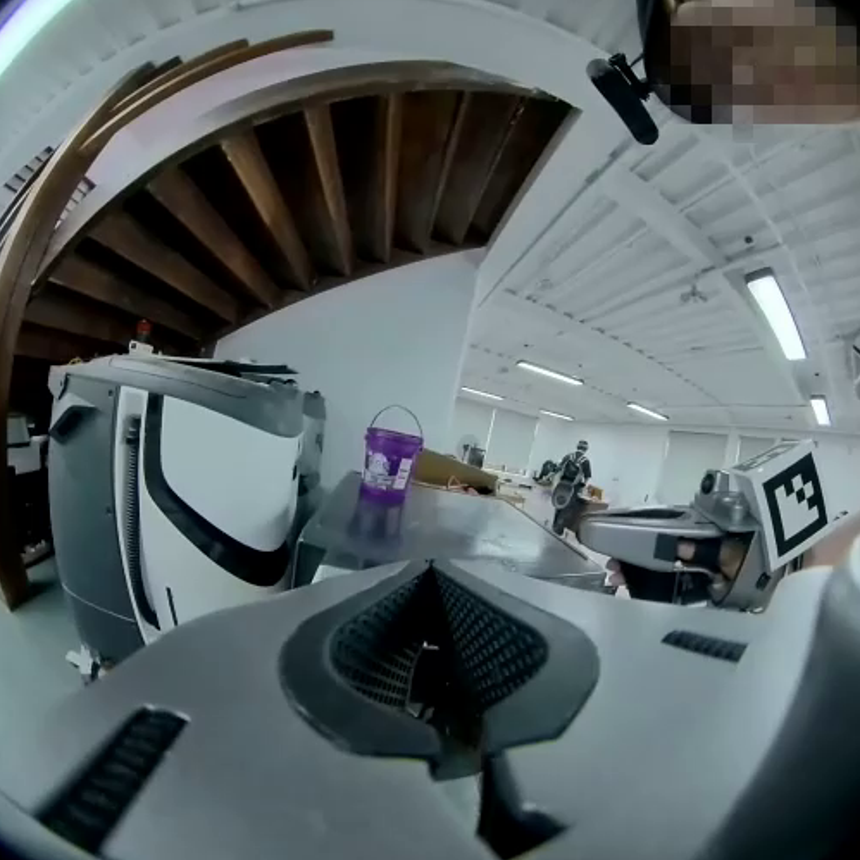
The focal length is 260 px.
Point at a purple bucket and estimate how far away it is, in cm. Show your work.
Pixel: (388, 450)
Edge pixels: (366, 446), (412, 461)
Size in pixels = √((412 - 366)² + (461 - 446)²) = 48 px
Real size ≈ 12.7 cm
Distance = focal length · real size / size in pixels = 260 · 12.7 / 48 = 68.8 cm
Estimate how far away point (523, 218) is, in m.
1.236
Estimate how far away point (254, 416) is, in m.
0.498
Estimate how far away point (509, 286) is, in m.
2.383
